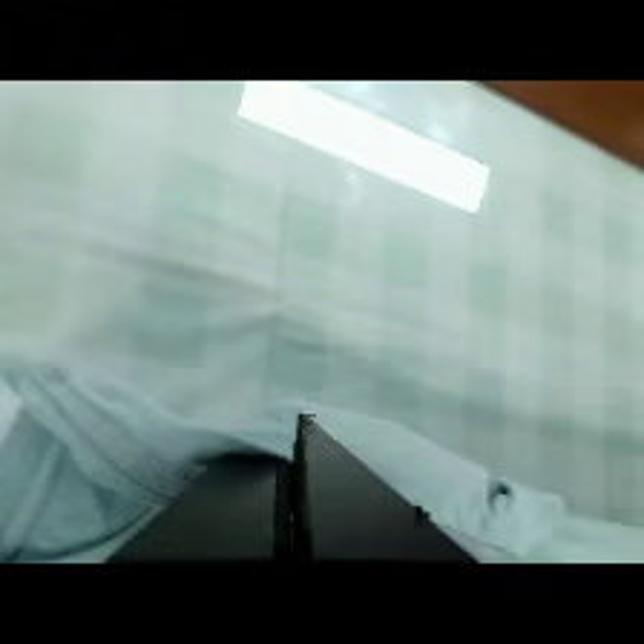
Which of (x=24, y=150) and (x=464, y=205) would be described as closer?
(x=24, y=150)

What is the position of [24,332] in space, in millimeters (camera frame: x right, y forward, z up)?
(-127, 318, 1)

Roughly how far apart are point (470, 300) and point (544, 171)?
0.15m

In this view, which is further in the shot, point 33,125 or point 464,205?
point 464,205

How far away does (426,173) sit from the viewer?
47.5 cm

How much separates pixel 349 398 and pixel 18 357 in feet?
0.61

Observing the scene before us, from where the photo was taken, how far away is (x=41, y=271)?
327mm

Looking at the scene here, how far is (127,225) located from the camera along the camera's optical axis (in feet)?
1.16

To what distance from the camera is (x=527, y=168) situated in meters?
0.54

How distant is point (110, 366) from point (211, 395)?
0.180ft

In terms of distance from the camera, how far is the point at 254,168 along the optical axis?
1.314ft

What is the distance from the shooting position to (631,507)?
54.0 cm

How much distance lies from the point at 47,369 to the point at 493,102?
1.270 ft

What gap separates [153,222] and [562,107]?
36.4 centimetres

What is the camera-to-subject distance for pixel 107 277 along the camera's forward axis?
34.4cm

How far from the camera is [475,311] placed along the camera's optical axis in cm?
48.1

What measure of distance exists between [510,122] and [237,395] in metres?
0.32

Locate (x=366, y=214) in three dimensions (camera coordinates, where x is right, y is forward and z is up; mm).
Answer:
(42, 441, 76)

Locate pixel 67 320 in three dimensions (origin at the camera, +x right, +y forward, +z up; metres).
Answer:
(-0.111, 0.329, 0.006)

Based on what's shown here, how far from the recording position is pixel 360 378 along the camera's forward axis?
41.7cm
